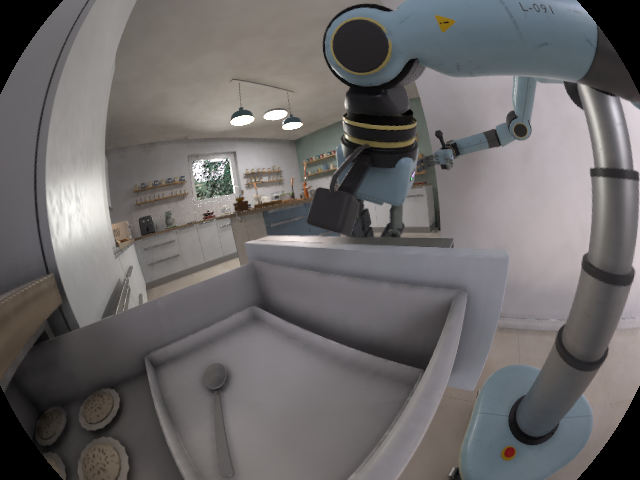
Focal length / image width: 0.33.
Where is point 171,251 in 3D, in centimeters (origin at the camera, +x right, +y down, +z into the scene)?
(-252.4, 19.5, 298.5)

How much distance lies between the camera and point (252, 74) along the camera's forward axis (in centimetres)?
205.7

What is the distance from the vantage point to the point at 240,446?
96mm

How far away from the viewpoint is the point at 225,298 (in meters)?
0.265

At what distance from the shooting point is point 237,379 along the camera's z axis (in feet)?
0.563

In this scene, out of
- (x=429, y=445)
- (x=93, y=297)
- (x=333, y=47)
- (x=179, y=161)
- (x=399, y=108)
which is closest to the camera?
(x=333, y=47)

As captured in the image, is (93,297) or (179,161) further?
(179,161)

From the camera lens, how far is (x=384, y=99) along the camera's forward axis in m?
0.115

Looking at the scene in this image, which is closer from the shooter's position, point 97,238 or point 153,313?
point 153,313

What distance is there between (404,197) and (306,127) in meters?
5.355

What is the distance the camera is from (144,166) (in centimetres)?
290.6

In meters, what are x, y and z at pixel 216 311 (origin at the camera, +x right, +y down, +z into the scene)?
(-0.141, 0.097, 0.254)

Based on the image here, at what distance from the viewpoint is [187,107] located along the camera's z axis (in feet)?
7.641

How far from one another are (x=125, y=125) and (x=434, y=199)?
5637 millimetres

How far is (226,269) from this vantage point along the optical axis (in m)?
3.302

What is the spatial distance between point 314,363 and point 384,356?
0.071 meters

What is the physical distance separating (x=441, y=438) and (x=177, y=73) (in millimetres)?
3532

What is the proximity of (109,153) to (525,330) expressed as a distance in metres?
5.823

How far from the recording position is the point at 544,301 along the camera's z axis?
693mm

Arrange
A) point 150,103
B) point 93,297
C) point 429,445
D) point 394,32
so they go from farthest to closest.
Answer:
point 150,103 → point 429,445 → point 93,297 → point 394,32

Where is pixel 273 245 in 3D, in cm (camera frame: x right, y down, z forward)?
(-6.1, 0.7, 27.3)

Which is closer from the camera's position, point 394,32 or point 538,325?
point 394,32

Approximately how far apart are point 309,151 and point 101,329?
591.5 cm
